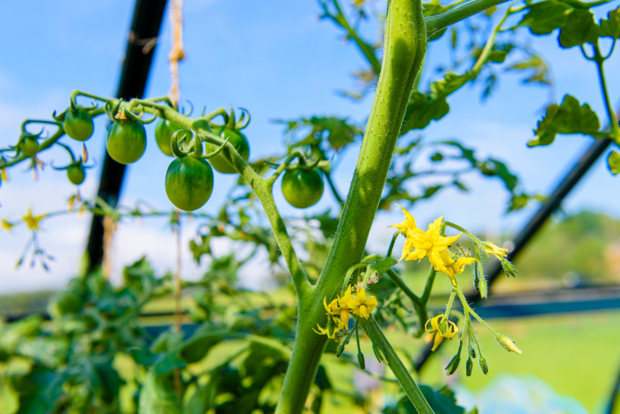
Which is closer to the camera if you compare the yellow tomato flower at (428, 244) and the cluster of green tomatoes at (178, 146)?
yellow tomato flower
the depth at the flower cluster at (451, 269)? Use mm.
246
Can you tell how far the green leaf at (565, 121) is from the camera? Use mm.
388
How much distance separates the camera from the black metal pole at (535, 223)? Use mm.
844
